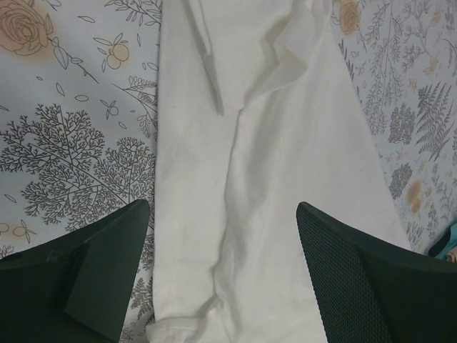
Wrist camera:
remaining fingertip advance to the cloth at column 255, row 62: 5.2 in.
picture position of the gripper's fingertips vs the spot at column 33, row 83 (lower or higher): Lower.
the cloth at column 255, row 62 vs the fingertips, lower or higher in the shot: Higher.
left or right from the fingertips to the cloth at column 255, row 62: Right.
